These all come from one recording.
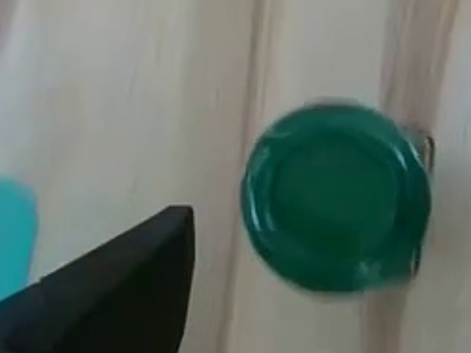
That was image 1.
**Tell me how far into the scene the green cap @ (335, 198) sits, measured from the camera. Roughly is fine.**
~14 cm

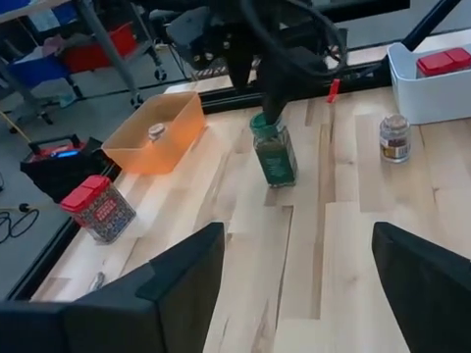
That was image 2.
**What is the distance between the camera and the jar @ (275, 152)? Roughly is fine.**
~43 cm

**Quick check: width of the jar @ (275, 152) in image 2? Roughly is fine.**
~5 cm

